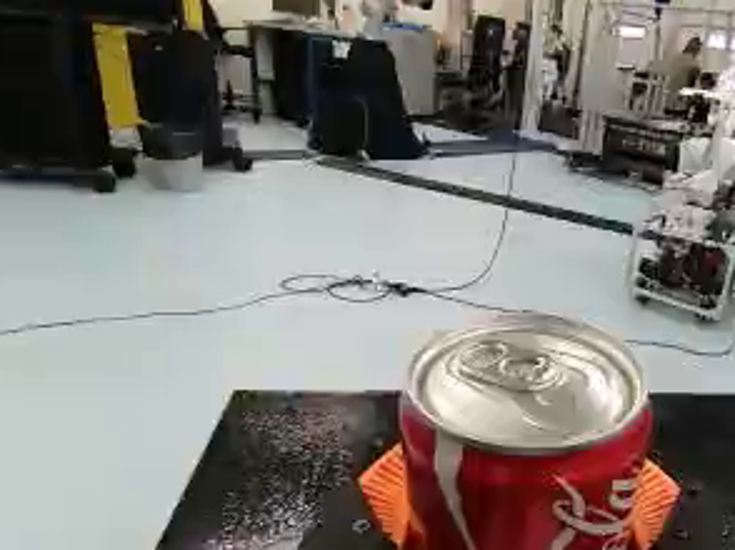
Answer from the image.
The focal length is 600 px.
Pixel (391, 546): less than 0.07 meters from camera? no
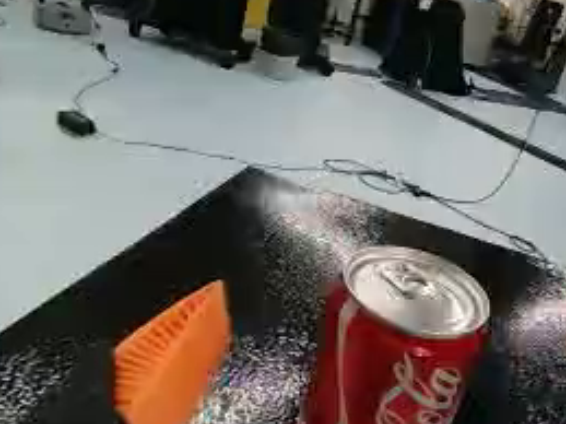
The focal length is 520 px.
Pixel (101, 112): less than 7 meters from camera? yes
